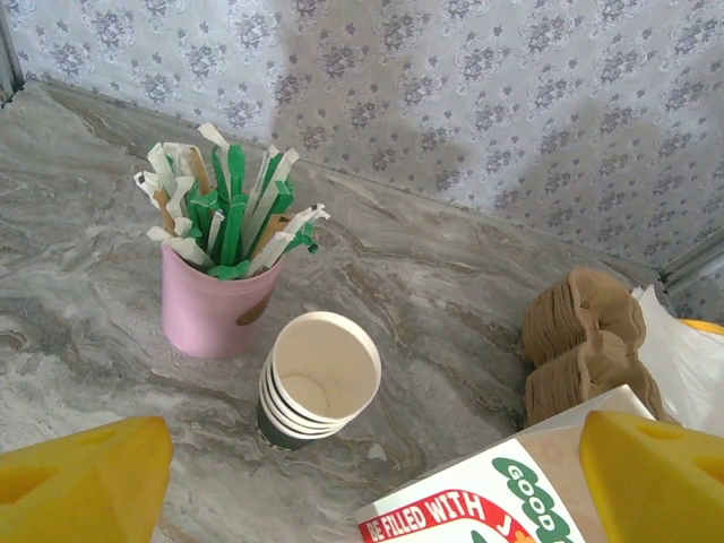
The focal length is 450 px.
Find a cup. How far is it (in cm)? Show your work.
Location: (209, 313)
Opposite edges: (162, 299), (262, 312)
Span in the image = sqrt((262 - 162)^2 + (312 - 299)^2) = 101 px
Real span: about 9.6 cm
Depth = focal length * real span / span in the image = 450 * 9.6 / 101 = 42.8 cm
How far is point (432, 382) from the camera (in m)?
0.556
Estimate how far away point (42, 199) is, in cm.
51.1
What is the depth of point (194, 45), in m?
0.581
